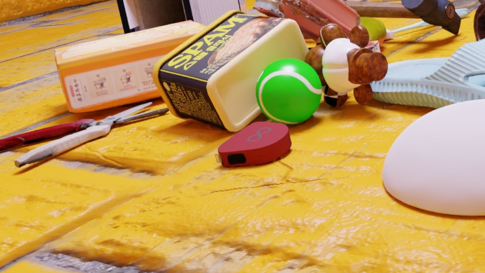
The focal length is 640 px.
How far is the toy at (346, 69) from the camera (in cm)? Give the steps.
Endpoints: (306, 56), (371, 99)
True size: about 8.0 cm
Size in the image = sqrt((371 - 306)^2 + (99 - 56)^2) = 78 px
Distance = focal length * true size / size in the image = 640 * 8.0 / 78 = 65.6 cm
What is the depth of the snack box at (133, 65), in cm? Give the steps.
Endpoints: (55, 59), (204, 28)
True size: about 20.2 cm
Size in the image = sqrt((204 - 55)^2 + (59 - 28)^2) = 152 px
Distance = focal length * true size / size in the image = 640 * 20.2 / 152 = 85.1 cm
